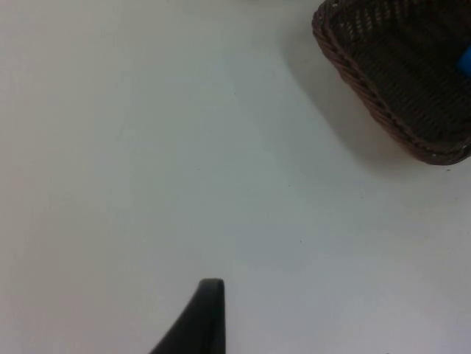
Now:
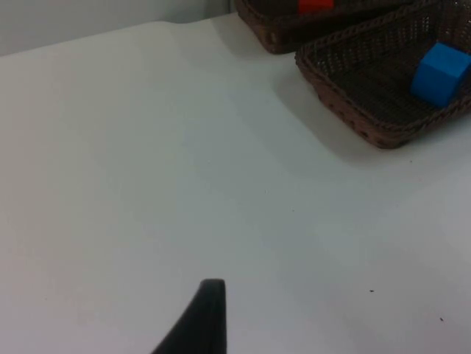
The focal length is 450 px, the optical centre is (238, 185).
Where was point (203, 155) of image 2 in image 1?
[193, 158]
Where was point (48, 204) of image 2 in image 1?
[7, 231]
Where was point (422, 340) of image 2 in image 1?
out of view
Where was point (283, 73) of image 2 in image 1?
[295, 26]
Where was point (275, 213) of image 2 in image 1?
[280, 245]
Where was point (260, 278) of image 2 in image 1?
[261, 337]
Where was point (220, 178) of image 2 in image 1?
[214, 193]
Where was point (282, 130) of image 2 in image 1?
[292, 120]
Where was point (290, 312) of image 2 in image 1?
out of view
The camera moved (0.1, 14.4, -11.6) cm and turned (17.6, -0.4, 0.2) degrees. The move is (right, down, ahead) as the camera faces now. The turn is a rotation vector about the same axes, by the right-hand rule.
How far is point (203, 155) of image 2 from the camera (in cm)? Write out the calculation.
Same point in image 1: (193, 158)
Lens distortion: small
With the camera's turn undone = (193, 158) rotated by (-17.6, 0.4, -0.2) degrees = (195, 299)
Shift in y = 299 − 155 = 144 px
Pixels from centre = 299 − 185 = 114 px
Depth = (focal length × move down − pixels from centre × move ahead) / shift = (450 × 14.4 − 114 × (-11.6)) / 144 = (6480 − (-1322.4)) / 144 = 7802.4 / 144 = 54.2 cm
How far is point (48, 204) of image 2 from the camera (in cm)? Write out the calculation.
Same point in image 1: (7, 231)
Lens distortion: small
With the camera's turn undone = (7, 231) rotated by (-17.6, 0.4, -0.2) degrees = (-8, 381)
Shift in y = 381 − 204 = 177 px
Pixels from centre = 381 − 185 = 196 px
Depth = (focal length × move down − pixels from centre × move ahead) / shift = (450 × 14.4 − 196 × (-11.6)) / 177 = (6480 − (-2273.6)) / 177 = 8753.6 / 177 = 49.5 cm
